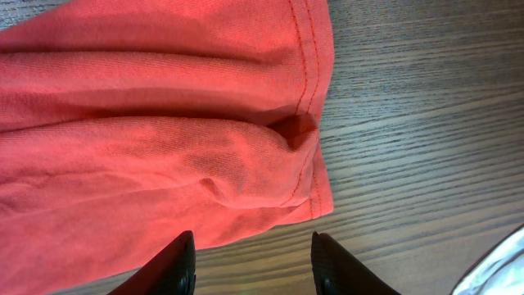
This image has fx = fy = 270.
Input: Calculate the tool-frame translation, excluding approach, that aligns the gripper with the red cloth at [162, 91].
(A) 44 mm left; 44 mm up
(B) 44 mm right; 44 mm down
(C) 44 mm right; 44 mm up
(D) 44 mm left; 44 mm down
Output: (A) 44 mm left; 44 mm up
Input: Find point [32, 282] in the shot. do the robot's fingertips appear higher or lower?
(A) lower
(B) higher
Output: (B) higher
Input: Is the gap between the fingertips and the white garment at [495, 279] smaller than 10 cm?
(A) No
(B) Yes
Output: (A) No
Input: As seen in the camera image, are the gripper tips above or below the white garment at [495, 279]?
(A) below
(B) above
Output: (B) above
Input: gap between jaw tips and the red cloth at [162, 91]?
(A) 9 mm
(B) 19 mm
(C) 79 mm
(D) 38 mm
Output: (C) 79 mm
